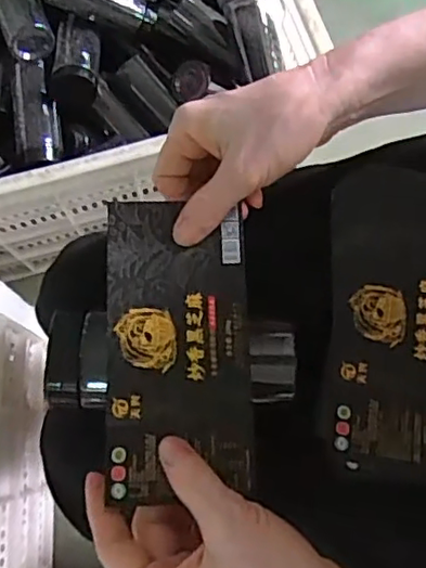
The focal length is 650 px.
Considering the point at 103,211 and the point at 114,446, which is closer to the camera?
the point at 114,446

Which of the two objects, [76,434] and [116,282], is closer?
[116,282]

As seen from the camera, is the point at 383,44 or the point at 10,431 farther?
the point at 10,431

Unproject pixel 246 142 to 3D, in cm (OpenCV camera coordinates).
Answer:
(1.9, -8.1, 36.5)

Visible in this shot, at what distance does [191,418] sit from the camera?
15.50 inches

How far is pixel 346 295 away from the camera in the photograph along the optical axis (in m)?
0.441

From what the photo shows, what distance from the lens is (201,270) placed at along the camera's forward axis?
40.9 cm

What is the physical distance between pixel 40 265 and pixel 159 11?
423 millimetres

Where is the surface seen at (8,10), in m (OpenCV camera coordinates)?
(-0.287, -0.381, 0.860)

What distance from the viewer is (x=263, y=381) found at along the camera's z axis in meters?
0.426

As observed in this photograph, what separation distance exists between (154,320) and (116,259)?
1.74 inches

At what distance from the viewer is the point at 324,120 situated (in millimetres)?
368

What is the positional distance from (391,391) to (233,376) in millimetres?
107

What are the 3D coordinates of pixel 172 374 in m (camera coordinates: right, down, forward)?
(-0.024, 0.052, 0.398)

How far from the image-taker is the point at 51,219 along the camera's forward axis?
828mm

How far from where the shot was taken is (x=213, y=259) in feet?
1.342

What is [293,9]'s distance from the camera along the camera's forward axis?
0.763 m

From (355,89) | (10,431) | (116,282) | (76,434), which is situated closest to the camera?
(355,89)

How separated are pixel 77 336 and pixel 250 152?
0.556 ft

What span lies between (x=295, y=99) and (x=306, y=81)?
13mm

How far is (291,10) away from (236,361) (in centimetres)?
53.7

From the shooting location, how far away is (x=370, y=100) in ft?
1.241

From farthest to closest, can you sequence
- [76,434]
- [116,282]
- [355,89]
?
[76,434], [116,282], [355,89]
